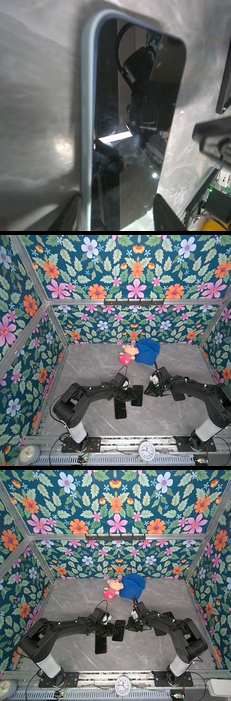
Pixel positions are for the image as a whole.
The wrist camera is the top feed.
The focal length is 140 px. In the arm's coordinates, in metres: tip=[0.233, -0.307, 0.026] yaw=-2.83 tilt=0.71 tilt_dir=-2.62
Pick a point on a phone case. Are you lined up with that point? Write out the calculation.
Phone case: pixel (86, 106)
Where the gripper would land if lowered vertically: (110, 196)
Offset right in the image: about -0.012 m
Offset up in the image: about 0.063 m
Image right, in the arm's axes = (cos(yaw), sin(yaw)) = (cos(-2.83), sin(-2.83)) = (-0.952, -0.307)
Image up, in the arm's axes = (-sin(yaw), cos(yaw)) = (0.307, -0.952)
Move = offset right * image right + offset up * image up = -0.012 * (-0.952, -0.307) + 0.063 * (0.307, -0.952) = (0.031, -0.056) m
Goal = tip + move = (0.233, -0.307) + (0.031, -0.056) = (0.264, -0.363) m
Length of the move = sqrt(0.031^2 + (-0.056)^2) = 0.064 m
Lined up (within 0.02 m)? 0.064 >= 0.02, so no
